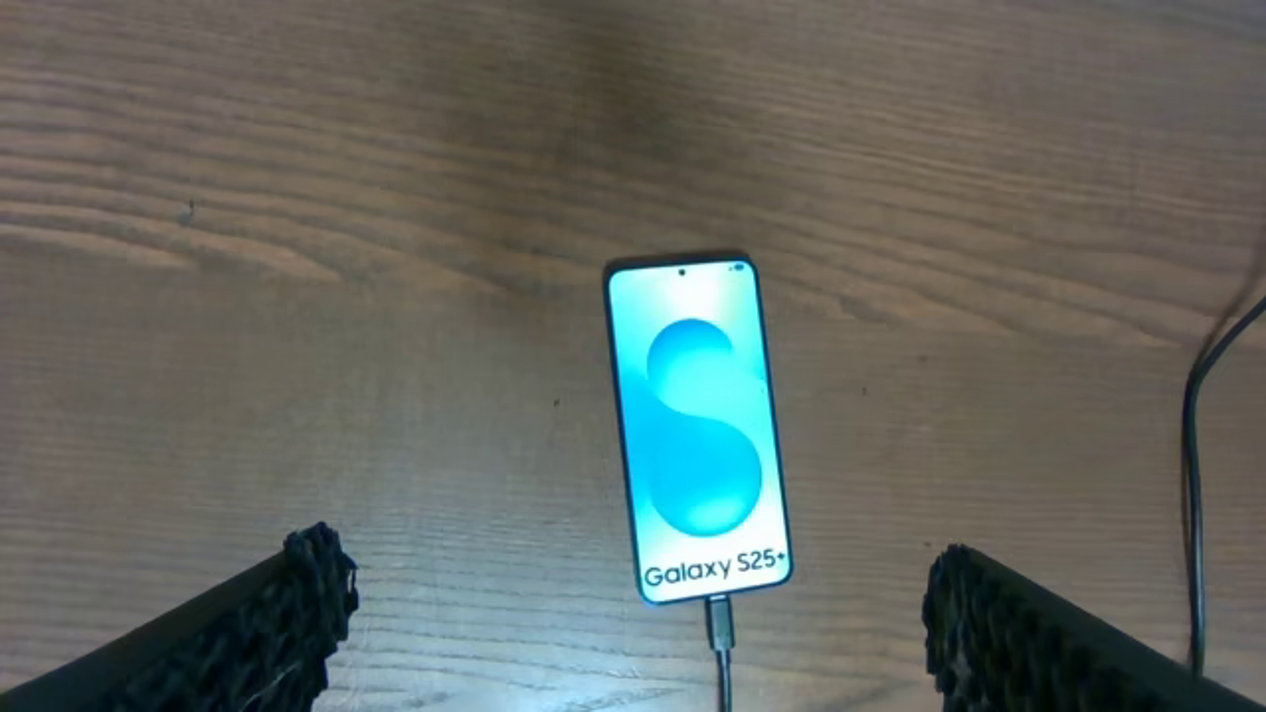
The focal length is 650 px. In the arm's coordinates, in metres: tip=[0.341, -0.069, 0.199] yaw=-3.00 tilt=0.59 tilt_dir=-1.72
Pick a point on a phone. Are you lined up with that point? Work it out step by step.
Phone: pixel (709, 527)
Spot straight below the gripper: (550, 477)
Gap right in the picture ~ 0.074 m
Gap up in the picture ~ -0.023 m
Picture right, in the arm's axes = (cos(yaw), sin(yaw)) = (cos(-3.00), sin(-3.00)) = (-0.990, -0.141)
Picture up, in the arm's axes = (-sin(yaw), cos(yaw)) = (0.141, -0.990)
Move = gap right * picture right + gap up * picture up = 0.074 * (-0.990, -0.141) + (-0.023) * (0.141, -0.990) = (-0.077, 0.012) m
New position = tip + move = (0.341, -0.069) + (-0.077, 0.012) = (0.264, -0.057) m
Distance to move = sqrt((-0.077)**2 + 0.012**2) = 0.078 m
Lined up (within 0.02 m)? 0.078 >= 0.02, so no
